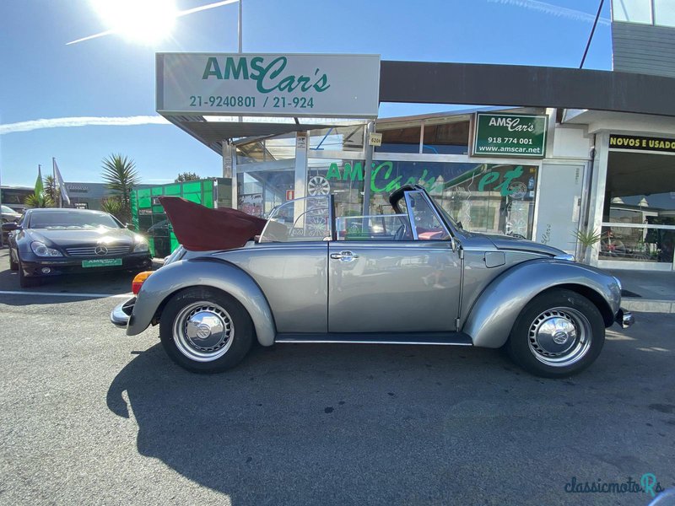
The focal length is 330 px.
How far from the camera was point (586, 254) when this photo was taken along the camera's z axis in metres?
8.73

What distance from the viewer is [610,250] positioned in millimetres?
8906

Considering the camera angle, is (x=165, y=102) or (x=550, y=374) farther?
(x=165, y=102)

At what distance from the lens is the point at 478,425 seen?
7.54 feet

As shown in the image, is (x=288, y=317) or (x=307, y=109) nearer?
(x=288, y=317)

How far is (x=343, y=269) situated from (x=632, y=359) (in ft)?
10.4

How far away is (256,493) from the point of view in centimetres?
172

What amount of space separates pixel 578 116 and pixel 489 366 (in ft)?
25.1

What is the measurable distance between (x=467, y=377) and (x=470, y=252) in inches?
44.3

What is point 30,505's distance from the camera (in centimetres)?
161

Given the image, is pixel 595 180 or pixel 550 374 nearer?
pixel 550 374

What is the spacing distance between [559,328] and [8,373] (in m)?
4.90

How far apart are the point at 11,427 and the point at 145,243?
17.5ft

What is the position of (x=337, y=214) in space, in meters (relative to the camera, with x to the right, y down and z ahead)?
(0.00, -0.40, 3.47)

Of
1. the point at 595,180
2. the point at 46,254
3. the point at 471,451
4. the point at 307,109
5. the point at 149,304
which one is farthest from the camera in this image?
the point at 595,180

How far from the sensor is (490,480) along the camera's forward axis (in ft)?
5.96

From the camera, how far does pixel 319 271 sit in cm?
303

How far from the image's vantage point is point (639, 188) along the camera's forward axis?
887 cm

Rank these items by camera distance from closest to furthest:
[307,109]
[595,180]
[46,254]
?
1. [46,254]
2. [307,109]
3. [595,180]

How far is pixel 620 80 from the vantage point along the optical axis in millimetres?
6773

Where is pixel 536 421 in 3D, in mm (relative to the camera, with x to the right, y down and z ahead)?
(1403, 1189, 2352)

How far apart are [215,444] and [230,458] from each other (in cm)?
17

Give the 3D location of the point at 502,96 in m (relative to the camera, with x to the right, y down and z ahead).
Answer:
(3.45, -3.28, 6.97)
